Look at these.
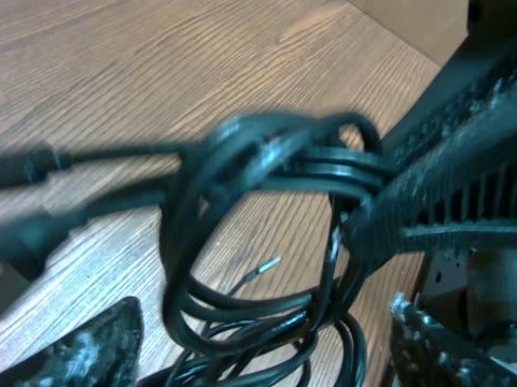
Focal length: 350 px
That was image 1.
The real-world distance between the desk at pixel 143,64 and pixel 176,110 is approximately 86 mm.
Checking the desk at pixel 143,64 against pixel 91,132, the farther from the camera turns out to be the desk at pixel 143,64.
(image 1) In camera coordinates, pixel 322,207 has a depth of 451 mm.
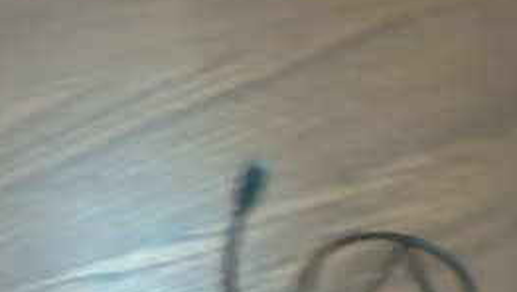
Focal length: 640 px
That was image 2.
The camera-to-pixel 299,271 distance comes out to 450 mm.
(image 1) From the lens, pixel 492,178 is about 88 mm away.
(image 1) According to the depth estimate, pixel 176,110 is 461 mm from the camera.
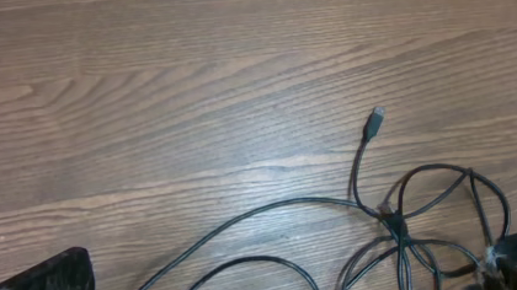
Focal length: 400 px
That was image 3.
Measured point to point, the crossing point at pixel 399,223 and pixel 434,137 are 114 mm apart.
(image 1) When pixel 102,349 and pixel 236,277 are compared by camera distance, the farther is pixel 236,277.
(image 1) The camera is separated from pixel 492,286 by 277 mm.
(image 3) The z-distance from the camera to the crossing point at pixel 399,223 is 427 mm.
